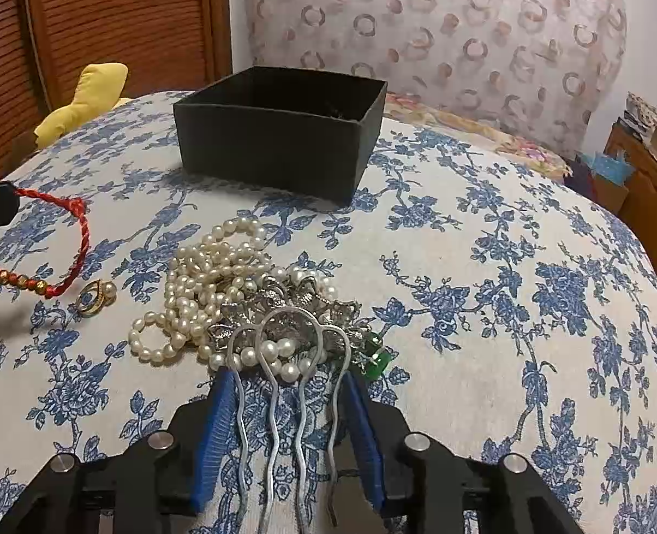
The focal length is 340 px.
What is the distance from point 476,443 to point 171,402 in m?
0.124

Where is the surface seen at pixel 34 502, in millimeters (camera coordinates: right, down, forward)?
(-63, 51, 37)

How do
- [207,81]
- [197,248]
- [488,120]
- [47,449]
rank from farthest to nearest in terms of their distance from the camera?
[488,120] → [207,81] → [197,248] → [47,449]

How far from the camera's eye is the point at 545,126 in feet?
5.274

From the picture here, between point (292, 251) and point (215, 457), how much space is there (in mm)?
120

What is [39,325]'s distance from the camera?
5.01 inches

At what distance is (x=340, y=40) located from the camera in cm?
173.1

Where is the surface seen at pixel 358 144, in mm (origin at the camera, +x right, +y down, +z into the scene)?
(18, -70, 184)

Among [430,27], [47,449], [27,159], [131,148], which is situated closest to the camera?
[47,449]

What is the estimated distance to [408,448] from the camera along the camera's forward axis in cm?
7.4

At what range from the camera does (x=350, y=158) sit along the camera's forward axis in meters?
0.190

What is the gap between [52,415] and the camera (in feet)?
0.320

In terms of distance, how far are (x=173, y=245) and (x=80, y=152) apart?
0.226 metres

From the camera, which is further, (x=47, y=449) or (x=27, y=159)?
(x=27, y=159)

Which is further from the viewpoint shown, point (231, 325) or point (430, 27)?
point (430, 27)

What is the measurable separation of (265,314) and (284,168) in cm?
10.9

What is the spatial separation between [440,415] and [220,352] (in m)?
0.093

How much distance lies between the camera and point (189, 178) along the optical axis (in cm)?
22.8

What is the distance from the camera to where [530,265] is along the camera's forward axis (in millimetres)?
195

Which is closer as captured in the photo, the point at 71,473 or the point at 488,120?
the point at 71,473

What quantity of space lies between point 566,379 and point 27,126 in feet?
3.474

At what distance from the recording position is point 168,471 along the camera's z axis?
6.2cm

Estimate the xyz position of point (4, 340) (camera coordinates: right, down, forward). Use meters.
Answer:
(-0.175, 0.036, 0.115)
